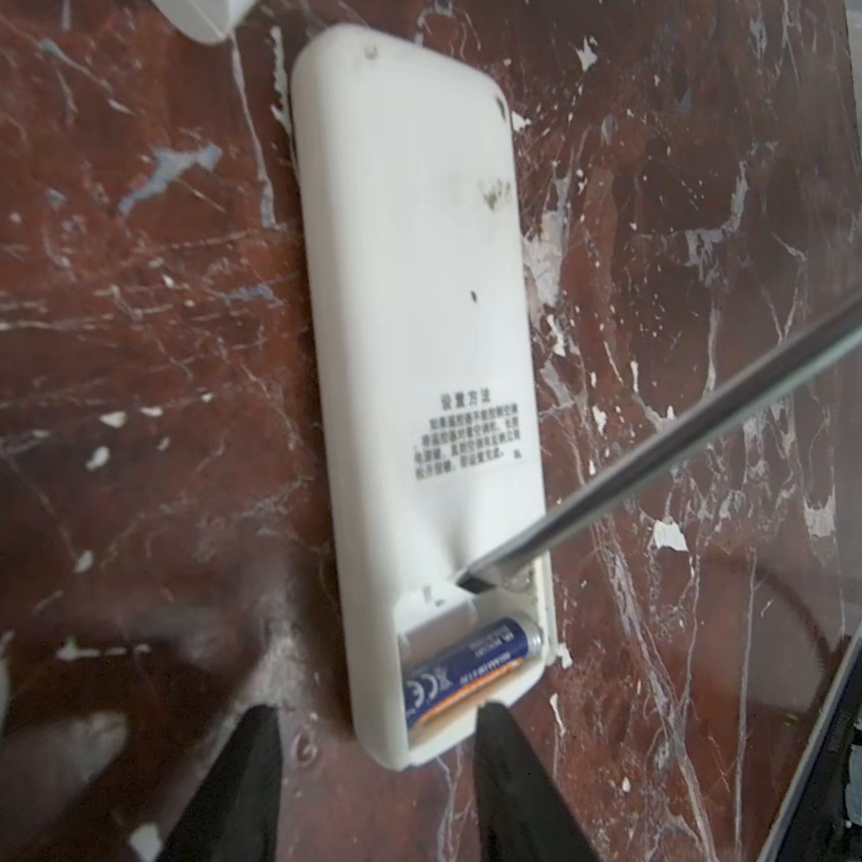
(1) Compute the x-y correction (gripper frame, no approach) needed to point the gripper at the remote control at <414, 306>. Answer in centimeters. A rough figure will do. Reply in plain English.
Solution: The sideways and vertical offset from the gripper's axis to the remote control at <414, 306> is 1 centimeter right and 5 centimeters up.
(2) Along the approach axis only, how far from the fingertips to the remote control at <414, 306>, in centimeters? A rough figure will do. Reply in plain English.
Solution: Projected onto the approach axis, the distance from the fingertips to the remote control at <414, 306> comes to 5 centimeters.
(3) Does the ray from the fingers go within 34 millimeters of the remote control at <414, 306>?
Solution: no
